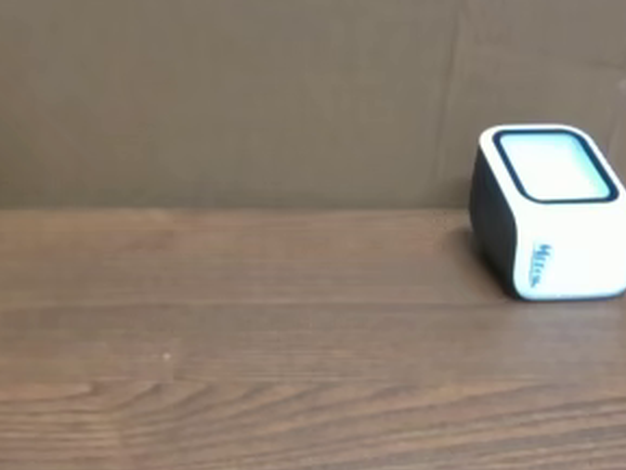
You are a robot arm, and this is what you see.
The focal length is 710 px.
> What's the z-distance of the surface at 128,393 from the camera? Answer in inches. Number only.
14.8
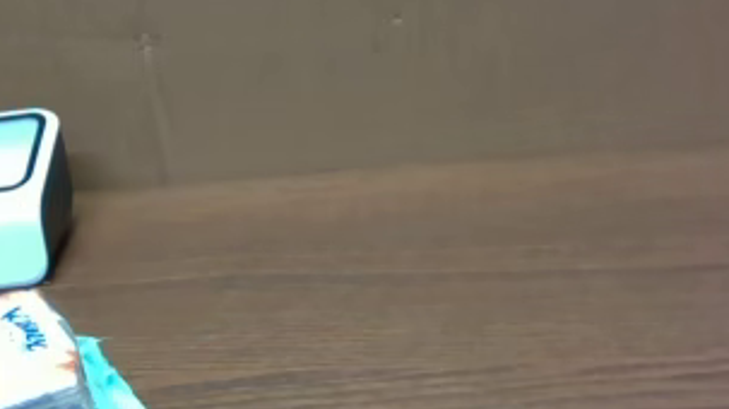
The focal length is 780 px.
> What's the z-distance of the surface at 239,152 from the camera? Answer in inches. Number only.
24.3
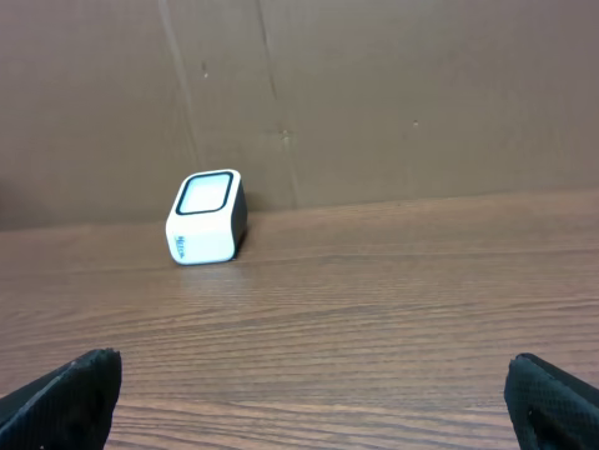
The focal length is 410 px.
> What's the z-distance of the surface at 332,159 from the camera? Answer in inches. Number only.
23.6
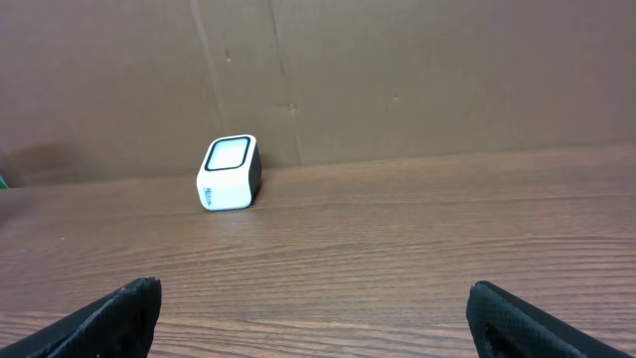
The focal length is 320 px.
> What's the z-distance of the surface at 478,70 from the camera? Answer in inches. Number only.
20.0
